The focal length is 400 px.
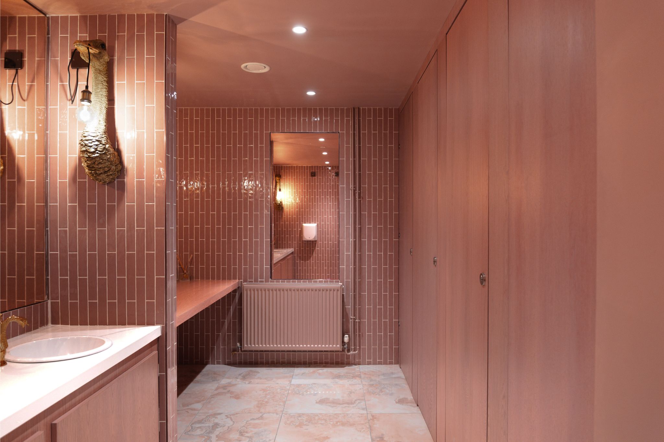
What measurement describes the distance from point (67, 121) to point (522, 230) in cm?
216

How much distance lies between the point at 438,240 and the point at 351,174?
1.68m

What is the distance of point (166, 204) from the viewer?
203cm

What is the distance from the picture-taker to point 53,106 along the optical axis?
6.66 ft

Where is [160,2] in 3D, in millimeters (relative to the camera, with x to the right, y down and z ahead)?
(-825, -1050, 1915)

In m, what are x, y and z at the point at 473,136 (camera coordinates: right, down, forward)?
(0.60, -0.36, 1.68)

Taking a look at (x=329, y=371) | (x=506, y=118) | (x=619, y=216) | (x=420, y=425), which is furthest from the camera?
(x=329, y=371)

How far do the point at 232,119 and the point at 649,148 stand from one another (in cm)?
353

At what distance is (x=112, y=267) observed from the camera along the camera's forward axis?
2.05 m

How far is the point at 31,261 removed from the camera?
1.98m

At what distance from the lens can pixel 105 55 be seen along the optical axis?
198cm

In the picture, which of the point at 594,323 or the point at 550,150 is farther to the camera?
the point at 550,150

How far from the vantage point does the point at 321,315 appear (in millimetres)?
3762

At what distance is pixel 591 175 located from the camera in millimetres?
882

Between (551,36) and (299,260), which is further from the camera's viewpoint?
(299,260)

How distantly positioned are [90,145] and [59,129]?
0.30 meters

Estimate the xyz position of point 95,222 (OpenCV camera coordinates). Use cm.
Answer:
(-122, 1, 205)

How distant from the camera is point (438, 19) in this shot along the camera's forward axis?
2.08 meters

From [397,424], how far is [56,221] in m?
2.39

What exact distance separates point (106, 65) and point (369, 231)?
8.20 ft

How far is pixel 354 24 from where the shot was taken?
6.97ft

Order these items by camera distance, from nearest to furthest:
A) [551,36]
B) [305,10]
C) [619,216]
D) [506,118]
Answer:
1. [619,216]
2. [551,36]
3. [506,118]
4. [305,10]

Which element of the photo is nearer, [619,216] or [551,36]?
[619,216]
